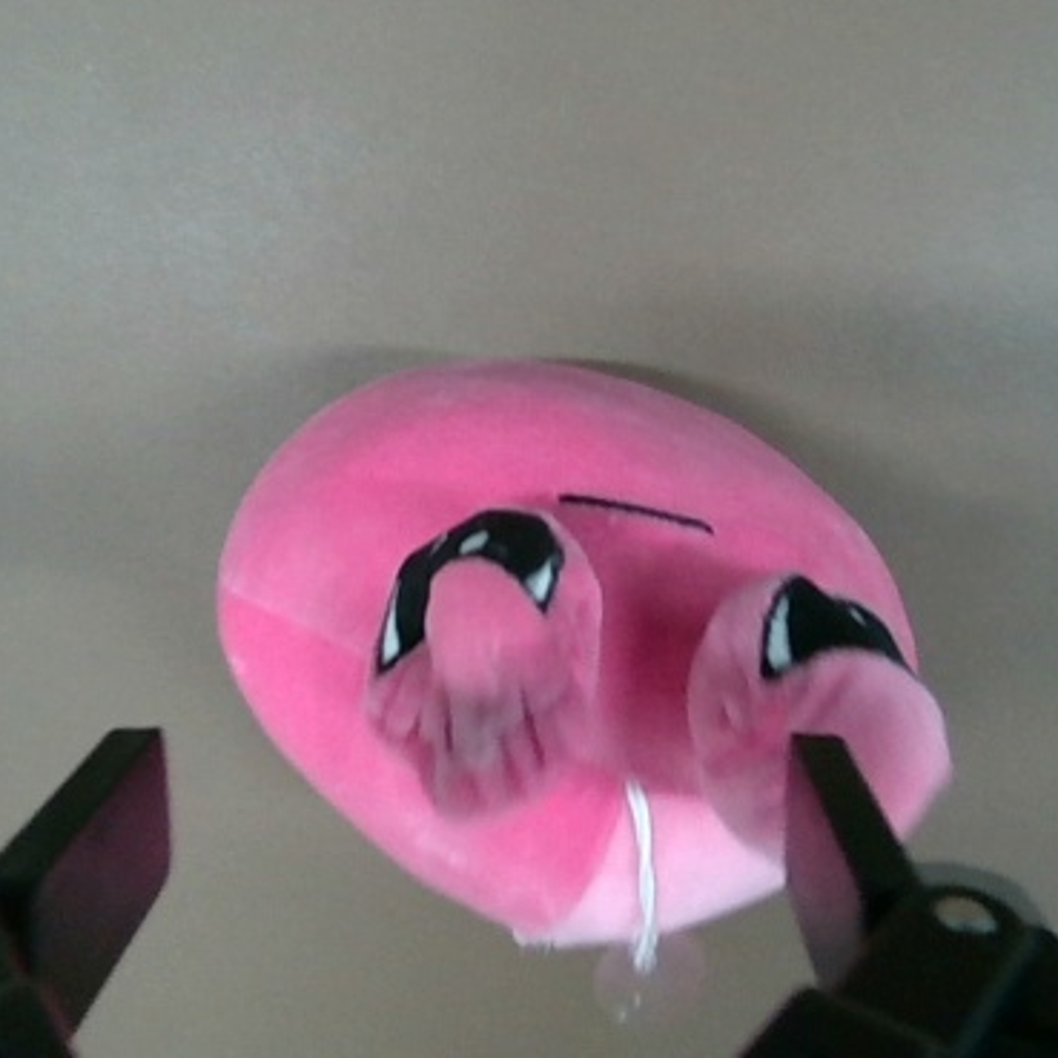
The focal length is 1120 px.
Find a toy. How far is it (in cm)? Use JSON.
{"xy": [540, 612], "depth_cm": 20.8}
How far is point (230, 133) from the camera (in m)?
0.353
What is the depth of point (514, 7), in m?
0.350
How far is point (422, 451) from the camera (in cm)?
26.4
